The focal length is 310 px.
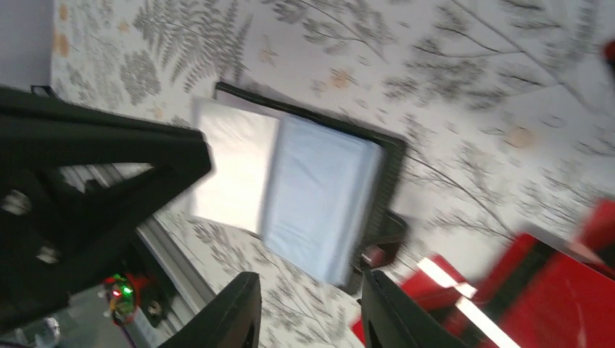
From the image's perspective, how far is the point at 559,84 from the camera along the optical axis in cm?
12.8

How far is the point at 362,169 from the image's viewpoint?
0.576ft

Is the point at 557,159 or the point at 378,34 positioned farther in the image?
the point at 378,34

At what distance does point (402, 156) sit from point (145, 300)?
1.086 ft

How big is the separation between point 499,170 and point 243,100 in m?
0.171

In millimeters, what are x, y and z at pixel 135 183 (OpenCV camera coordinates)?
(-73, 3, 131)

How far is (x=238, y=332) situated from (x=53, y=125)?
8.8 cm

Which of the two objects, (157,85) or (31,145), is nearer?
(31,145)

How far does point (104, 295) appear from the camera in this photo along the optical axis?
41.9 centimetres

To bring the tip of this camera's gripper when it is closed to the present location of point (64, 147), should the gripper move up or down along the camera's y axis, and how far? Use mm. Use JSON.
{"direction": "up", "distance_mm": 43}

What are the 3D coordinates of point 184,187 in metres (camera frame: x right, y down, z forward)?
(-0.051, 0.004, 0.128)

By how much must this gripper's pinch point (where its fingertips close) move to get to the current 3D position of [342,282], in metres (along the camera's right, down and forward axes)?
(0.020, 0.034, 0.106)

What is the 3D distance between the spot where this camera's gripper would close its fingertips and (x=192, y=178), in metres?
0.069

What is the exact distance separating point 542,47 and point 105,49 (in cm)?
38.9

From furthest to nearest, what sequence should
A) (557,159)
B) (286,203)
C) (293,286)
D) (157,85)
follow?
(157,85), (293,286), (286,203), (557,159)

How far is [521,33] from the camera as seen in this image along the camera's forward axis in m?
0.132

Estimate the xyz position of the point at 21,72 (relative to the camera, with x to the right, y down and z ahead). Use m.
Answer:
(-0.419, -0.151, 0.449)

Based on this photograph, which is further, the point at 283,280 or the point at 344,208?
the point at 283,280

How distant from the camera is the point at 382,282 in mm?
80

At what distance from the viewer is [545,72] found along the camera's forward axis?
0.426 ft

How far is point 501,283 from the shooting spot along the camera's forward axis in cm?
14.8

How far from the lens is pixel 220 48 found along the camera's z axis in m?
0.236

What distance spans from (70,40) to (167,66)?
0.207 m

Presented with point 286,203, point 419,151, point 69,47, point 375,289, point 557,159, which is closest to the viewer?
point 375,289

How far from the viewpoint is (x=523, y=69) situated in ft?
0.440

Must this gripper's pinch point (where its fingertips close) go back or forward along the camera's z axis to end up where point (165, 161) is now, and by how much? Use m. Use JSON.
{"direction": "forward", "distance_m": 0.023}

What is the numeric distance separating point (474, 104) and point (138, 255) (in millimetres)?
353
